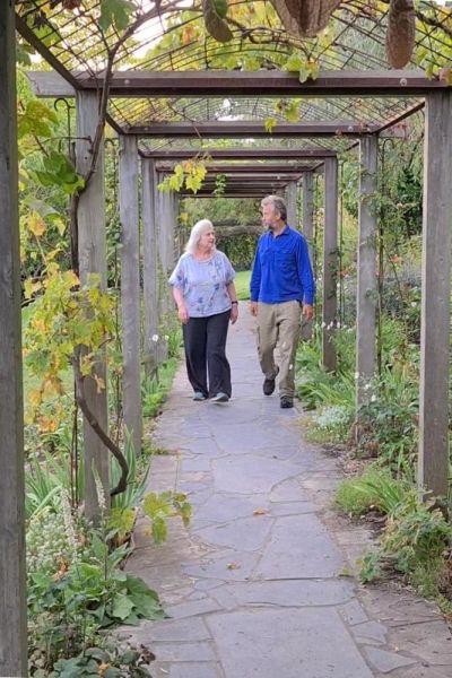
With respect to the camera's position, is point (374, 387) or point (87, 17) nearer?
point (87, 17)

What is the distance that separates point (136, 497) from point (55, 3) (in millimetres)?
2609

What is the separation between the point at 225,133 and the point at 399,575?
11.8 feet

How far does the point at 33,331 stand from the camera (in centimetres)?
361

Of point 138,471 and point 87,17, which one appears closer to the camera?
point 87,17

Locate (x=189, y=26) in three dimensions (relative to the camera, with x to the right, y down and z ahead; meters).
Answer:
(-0.17, -1.41, 3.97)

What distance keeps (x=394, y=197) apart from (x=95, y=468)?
146 inches

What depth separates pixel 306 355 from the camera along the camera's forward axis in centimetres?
1004

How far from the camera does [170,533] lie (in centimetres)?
473

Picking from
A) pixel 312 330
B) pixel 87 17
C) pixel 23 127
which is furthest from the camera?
pixel 312 330

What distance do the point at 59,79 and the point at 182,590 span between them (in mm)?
2484

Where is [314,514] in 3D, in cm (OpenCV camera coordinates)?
(50, 100, 501)

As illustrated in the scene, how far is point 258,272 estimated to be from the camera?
27.2 ft

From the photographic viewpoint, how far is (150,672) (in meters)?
3.12

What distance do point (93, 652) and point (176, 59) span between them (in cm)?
279

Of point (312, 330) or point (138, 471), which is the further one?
point (312, 330)

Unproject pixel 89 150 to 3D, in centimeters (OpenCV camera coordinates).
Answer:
(-62, -85, 399)

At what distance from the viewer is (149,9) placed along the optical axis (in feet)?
10.9

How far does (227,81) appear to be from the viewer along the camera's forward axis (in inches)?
159

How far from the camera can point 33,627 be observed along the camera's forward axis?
10.1 feet

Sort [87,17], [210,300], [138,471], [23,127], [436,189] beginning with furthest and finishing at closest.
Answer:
[210,300] → [138,471] → [436,189] → [87,17] → [23,127]

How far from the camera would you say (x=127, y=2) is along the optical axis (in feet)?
8.73

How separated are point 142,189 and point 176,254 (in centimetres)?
613
